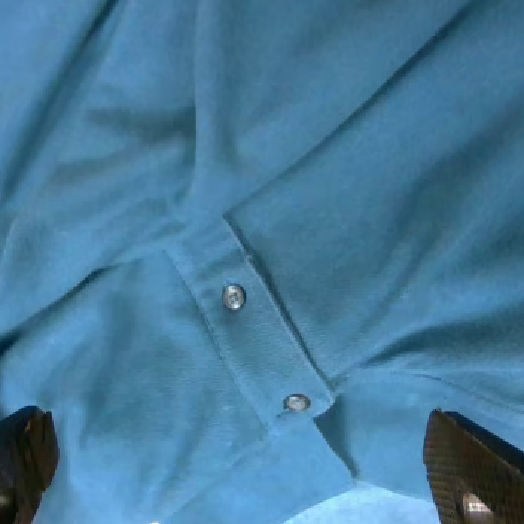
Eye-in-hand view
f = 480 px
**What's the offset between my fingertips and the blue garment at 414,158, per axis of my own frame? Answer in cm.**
right 7.6, up 2.1 and forward 14.0

